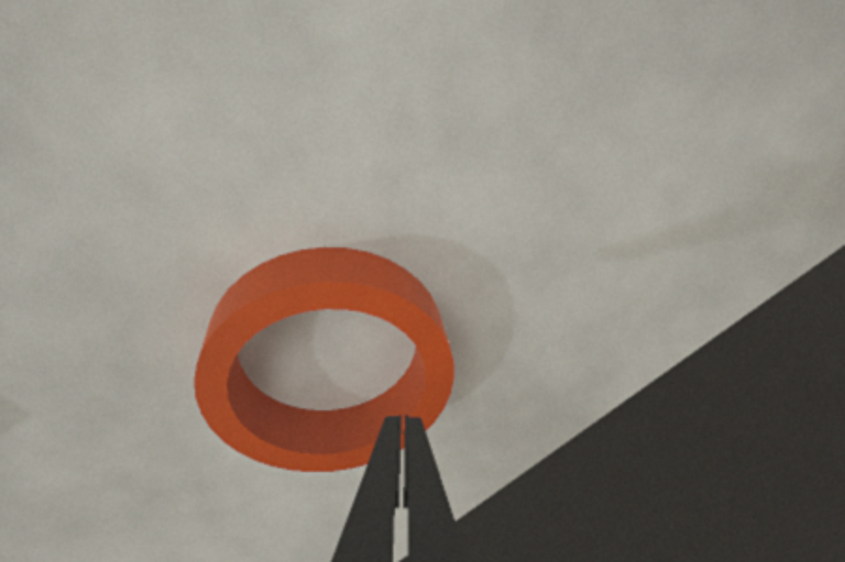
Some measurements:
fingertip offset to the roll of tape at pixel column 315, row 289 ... left: 3 centimeters, up: 2 centimeters and forward: 4 centimeters
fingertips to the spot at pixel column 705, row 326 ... 17 centimeters
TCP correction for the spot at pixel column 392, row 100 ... left: 0 centimeters and up: 9 centimeters
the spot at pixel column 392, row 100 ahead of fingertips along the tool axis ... 6 centimeters
